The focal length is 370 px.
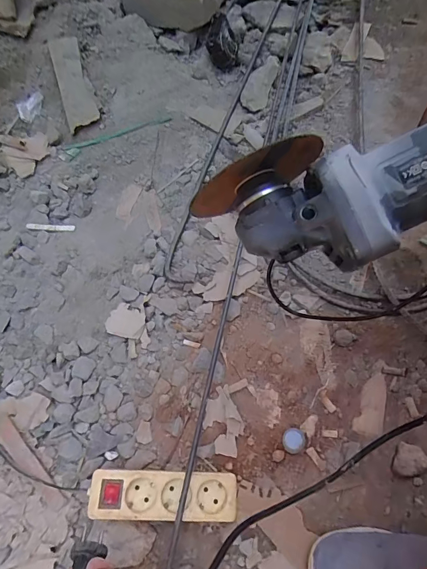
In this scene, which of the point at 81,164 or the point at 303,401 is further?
the point at 81,164

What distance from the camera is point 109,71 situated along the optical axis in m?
0.814

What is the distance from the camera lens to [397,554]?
417 millimetres

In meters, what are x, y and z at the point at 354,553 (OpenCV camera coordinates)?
(0.160, 0.306, 0.422)

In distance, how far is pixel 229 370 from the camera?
22.53 inches

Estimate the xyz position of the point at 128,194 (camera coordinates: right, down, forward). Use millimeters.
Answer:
(-160, -169, 696)

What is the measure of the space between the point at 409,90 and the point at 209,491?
2.837 feet

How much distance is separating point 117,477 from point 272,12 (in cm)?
111.2

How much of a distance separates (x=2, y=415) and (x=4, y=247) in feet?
0.911

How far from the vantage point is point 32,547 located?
0.483m

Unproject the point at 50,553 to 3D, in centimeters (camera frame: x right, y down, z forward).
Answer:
(-21.1, 34.8, 47.9)

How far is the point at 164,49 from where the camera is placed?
87.9cm

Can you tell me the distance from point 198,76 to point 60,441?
2.546 ft

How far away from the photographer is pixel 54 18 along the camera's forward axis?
0.828 m

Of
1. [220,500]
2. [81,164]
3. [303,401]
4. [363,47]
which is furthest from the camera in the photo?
[363,47]

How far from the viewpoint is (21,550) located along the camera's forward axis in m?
0.484

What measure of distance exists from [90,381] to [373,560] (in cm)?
42.6

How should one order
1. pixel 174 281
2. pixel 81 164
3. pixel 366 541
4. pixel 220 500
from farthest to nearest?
pixel 81 164, pixel 174 281, pixel 220 500, pixel 366 541

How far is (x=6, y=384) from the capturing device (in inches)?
22.01

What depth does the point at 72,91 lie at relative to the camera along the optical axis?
2.526 feet

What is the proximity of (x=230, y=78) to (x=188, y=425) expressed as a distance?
2.434ft

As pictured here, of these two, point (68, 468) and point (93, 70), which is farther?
point (93, 70)

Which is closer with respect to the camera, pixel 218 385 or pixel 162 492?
pixel 162 492
